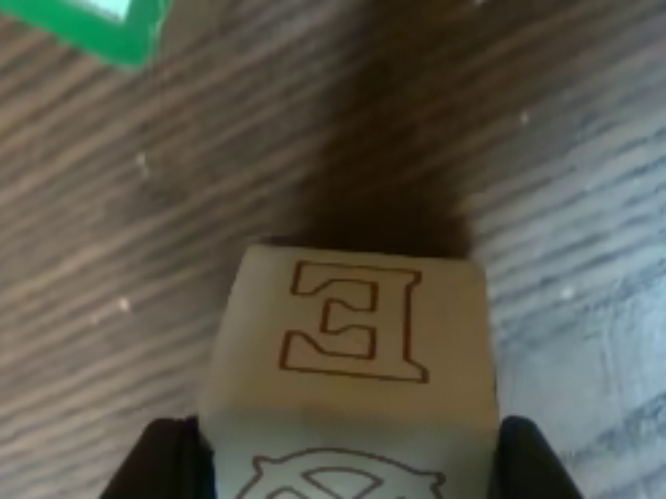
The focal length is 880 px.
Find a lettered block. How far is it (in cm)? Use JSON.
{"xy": [347, 393], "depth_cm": 8.9}
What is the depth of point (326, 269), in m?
0.107
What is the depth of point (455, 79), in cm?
10.6
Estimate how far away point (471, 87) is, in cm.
10.6
